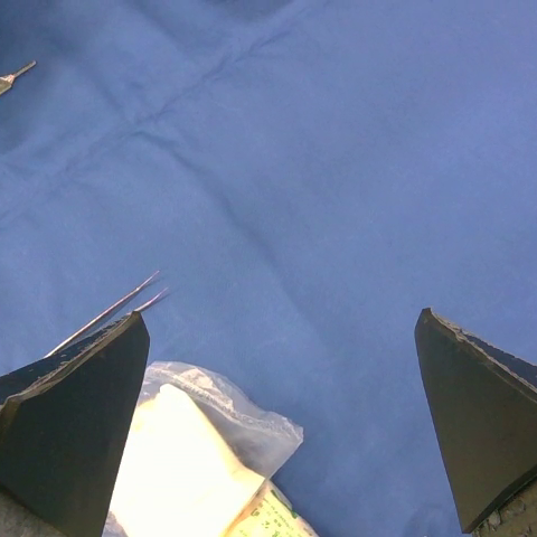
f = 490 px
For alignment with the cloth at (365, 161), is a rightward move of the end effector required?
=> yes
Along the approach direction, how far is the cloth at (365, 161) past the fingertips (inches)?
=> 7.1 inches
